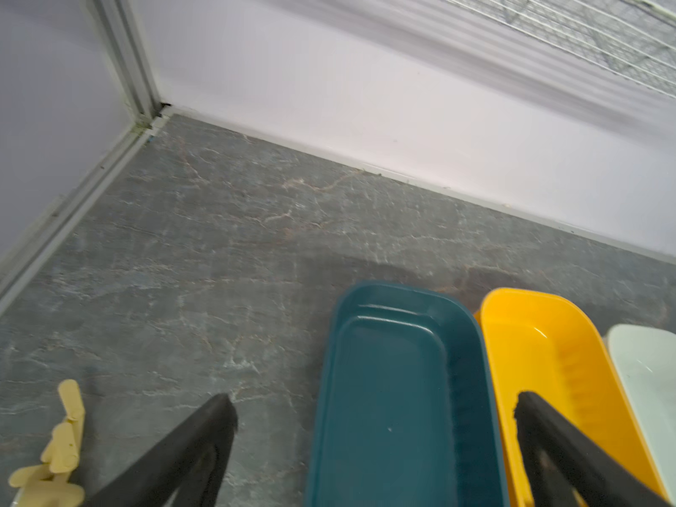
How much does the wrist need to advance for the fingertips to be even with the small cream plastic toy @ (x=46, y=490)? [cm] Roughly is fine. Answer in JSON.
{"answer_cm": 5}
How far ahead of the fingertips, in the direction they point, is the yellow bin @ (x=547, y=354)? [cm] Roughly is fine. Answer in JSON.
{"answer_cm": 22}
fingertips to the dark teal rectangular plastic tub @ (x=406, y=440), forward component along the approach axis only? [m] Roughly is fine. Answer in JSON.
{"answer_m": 0.12}
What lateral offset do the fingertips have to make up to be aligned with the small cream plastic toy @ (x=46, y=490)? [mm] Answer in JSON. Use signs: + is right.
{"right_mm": -221}
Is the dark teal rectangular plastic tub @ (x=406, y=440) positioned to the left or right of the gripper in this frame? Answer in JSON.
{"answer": "right"}
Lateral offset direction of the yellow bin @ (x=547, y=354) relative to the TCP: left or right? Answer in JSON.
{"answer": "right"}
